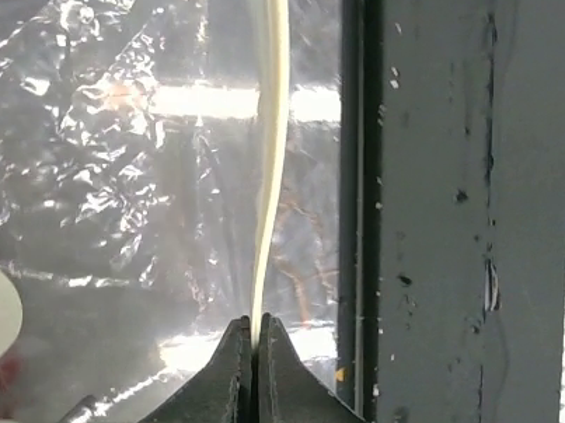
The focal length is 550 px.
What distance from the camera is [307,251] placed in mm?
252

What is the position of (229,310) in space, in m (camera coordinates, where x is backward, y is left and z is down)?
(-0.239, 0.024, 0.044)

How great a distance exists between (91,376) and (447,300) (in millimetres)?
173

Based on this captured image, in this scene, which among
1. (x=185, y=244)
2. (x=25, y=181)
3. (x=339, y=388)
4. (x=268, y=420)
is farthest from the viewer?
(x=339, y=388)

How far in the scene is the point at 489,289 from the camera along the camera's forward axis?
0.932 feet

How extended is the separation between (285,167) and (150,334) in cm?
9.4

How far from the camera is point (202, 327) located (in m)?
0.23

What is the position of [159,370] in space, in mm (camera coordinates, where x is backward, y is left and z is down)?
(-228, 53, 68)

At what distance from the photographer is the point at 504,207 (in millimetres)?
286

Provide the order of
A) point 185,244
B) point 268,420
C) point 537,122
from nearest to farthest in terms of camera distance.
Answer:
1. point 268,420
2. point 185,244
3. point 537,122

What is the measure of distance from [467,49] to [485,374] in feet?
0.54

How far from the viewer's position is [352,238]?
26.1 centimetres

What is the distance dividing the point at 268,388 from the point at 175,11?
0.594ft

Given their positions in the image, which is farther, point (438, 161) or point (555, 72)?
point (555, 72)

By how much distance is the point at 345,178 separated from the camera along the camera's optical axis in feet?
0.85

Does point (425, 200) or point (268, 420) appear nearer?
point (268, 420)

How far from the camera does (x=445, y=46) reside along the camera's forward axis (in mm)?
274

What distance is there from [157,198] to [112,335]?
60mm

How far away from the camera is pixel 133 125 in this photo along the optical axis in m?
0.23

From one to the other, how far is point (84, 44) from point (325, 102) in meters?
0.10

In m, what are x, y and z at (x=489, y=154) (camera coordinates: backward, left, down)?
(-0.283, -0.104, -0.028)

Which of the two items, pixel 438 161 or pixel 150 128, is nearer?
pixel 150 128

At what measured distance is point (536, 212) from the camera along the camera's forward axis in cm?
29.3
